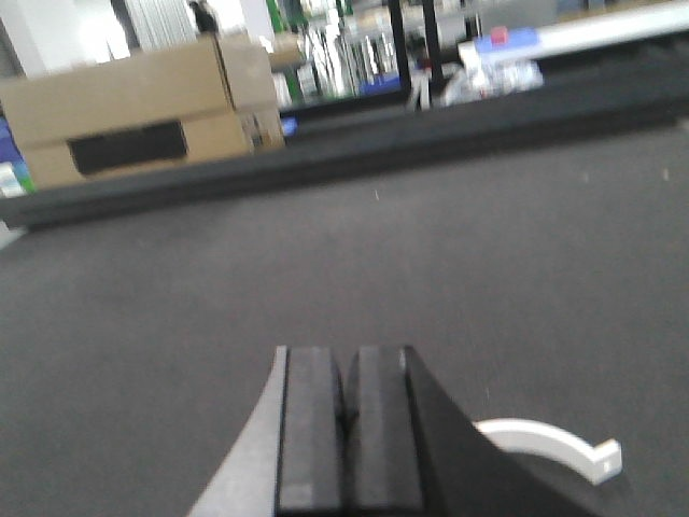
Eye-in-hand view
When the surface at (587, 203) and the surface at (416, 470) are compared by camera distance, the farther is the surface at (587, 203).
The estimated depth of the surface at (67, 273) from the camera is 83.9 centimetres.
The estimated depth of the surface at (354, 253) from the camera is 67.7 centimetres.
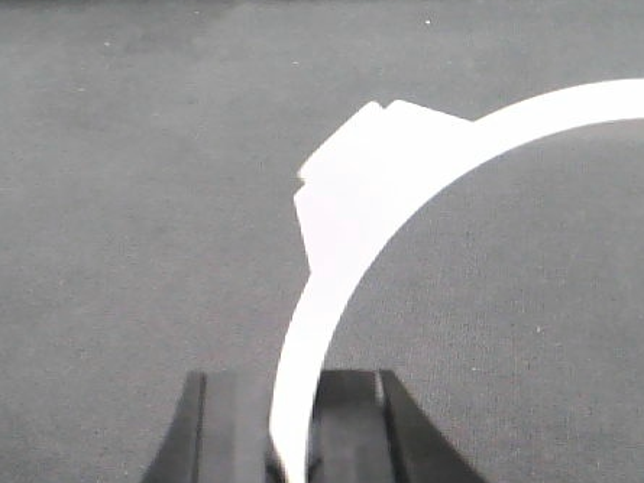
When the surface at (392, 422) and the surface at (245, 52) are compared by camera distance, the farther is the surface at (245, 52).
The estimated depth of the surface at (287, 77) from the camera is 77.2 centimetres.
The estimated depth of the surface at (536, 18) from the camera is 80.5 centimetres.
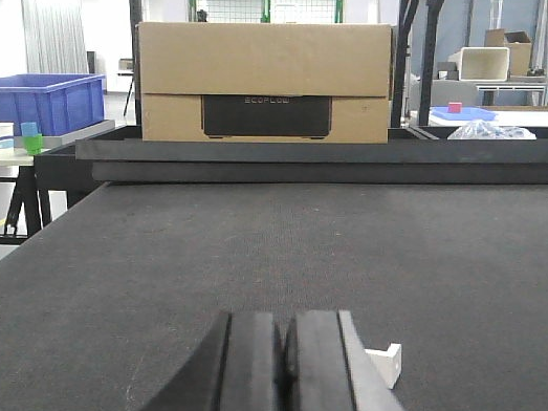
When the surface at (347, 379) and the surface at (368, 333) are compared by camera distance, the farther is the surface at (368, 333).
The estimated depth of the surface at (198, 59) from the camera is 92.1 centimetres.
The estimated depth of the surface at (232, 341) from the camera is 9.8 centimetres.
